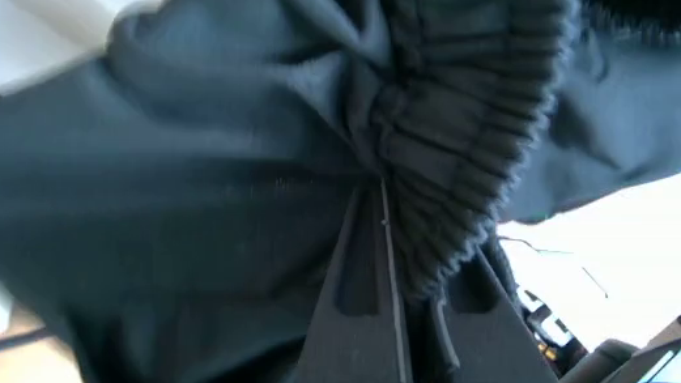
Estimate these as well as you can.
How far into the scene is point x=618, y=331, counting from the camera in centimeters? 88.3
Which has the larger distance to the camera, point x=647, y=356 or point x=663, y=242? point x=663, y=242
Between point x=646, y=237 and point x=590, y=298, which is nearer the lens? point x=590, y=298
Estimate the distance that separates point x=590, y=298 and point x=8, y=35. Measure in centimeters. 113.2
